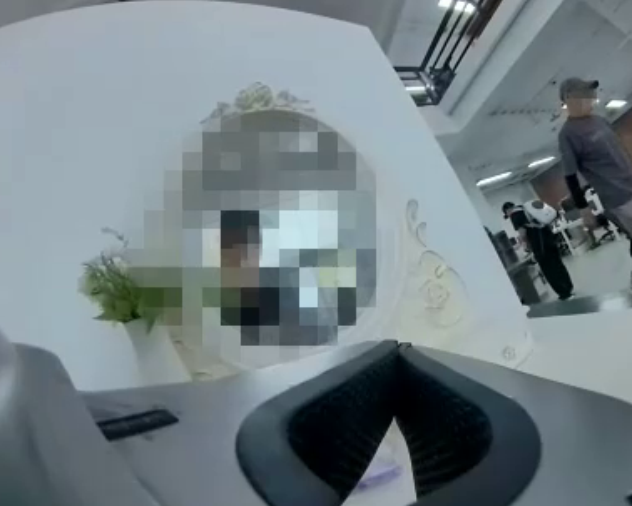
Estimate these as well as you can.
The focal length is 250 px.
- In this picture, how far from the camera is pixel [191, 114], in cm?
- About 60.5 centimeters from the camera.
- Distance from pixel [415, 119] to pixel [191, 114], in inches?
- Close to 25.3 inches.
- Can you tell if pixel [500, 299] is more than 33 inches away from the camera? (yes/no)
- no
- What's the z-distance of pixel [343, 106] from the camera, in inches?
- Approximately 24.6 inches.
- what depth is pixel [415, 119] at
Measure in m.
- It's 0.665 meters away.
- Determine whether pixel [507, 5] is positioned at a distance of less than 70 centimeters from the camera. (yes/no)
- no
